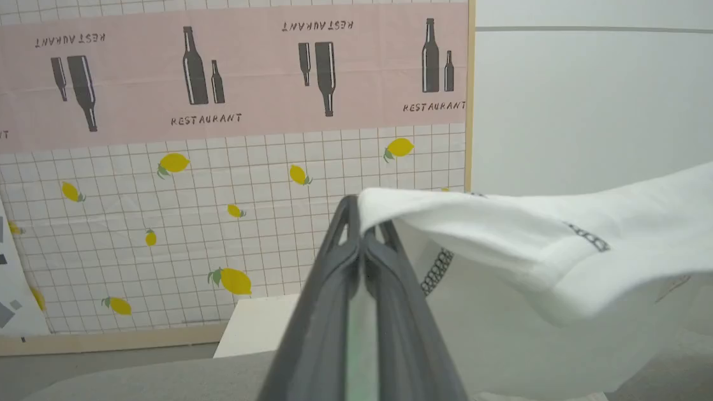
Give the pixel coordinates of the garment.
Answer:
(548, 257)

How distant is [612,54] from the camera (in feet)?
3.347

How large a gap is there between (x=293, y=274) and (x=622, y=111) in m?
1.257

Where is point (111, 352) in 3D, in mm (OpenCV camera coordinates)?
(-739, 461, 918)

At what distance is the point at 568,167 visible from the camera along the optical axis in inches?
44.02

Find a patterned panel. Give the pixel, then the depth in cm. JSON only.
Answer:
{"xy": [210, 143], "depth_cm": 78.8}

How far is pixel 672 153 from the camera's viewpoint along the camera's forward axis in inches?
45.29

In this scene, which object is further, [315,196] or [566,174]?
[566,174]

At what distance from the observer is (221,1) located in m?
0.697

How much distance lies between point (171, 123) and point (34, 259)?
55.6 centimetres

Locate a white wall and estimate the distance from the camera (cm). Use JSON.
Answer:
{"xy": [600, 92], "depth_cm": 105.3}

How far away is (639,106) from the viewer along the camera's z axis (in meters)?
1.082

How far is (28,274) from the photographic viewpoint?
82.0cm

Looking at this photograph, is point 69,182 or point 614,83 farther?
point 614,83

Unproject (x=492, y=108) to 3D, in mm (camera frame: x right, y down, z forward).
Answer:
(446, -307, 1028)

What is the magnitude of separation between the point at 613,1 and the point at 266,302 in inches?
57.51

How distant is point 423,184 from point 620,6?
913 mm

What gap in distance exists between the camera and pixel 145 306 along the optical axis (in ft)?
2.937

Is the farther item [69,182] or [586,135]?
[586,135]

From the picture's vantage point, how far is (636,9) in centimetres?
98.4
